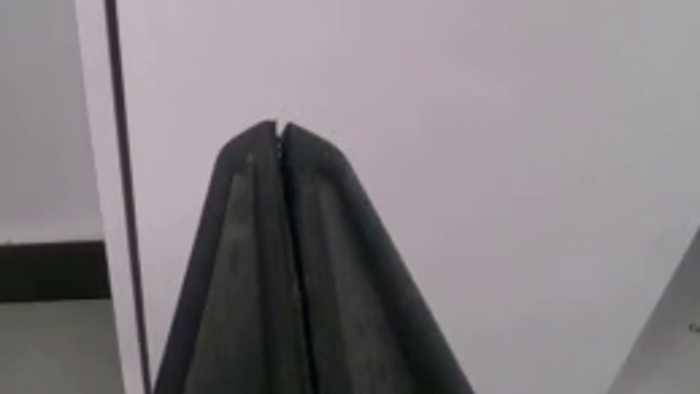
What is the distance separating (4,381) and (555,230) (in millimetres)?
521

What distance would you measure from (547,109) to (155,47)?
14.8cm

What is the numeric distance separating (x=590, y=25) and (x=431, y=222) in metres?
0.103

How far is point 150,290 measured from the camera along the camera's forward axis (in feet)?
1.216

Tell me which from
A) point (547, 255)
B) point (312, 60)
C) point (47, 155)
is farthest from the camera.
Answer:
point (47, 155)

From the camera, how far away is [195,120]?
1.019ft

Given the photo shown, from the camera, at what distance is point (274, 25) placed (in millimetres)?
289

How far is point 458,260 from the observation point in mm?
401

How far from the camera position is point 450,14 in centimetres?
30.3

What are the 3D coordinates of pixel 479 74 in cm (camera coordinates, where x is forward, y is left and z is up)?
(32.5, -4.4, 4.3)

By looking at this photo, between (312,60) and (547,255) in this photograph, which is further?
(547,255)

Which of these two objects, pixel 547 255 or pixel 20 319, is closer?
pixel 547 255

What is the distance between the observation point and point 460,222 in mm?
382

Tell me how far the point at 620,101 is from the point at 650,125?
0.021 metres

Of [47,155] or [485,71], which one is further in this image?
[47,155]

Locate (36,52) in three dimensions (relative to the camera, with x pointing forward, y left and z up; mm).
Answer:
(617, 226, 104)

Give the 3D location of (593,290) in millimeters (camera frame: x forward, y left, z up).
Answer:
(437, -110, -43)

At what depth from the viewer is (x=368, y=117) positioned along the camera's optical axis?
0.328 metres

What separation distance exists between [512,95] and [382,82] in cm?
5.0

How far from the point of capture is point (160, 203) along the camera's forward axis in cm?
33.7

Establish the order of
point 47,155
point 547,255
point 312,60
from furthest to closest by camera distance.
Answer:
1. point 47,155
2. point 547,255
3. point 312,60

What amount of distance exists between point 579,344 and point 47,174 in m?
0.440

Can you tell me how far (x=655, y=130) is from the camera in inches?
14.35
